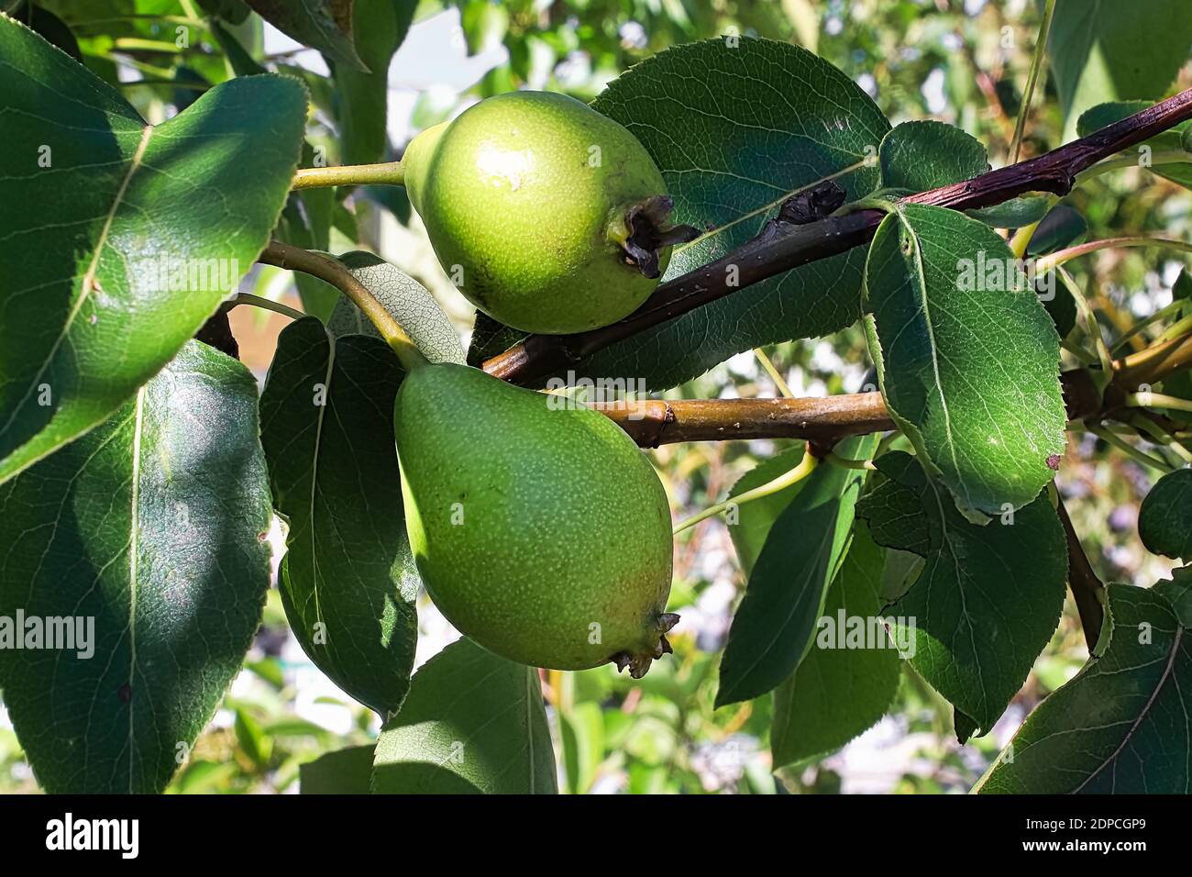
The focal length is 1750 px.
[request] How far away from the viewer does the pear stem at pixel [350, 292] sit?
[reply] Depth: 0.277 m.
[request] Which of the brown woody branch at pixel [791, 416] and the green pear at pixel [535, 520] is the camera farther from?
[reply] The brown woody branch, by depth.
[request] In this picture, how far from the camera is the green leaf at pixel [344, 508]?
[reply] Maybe 0.282 m.
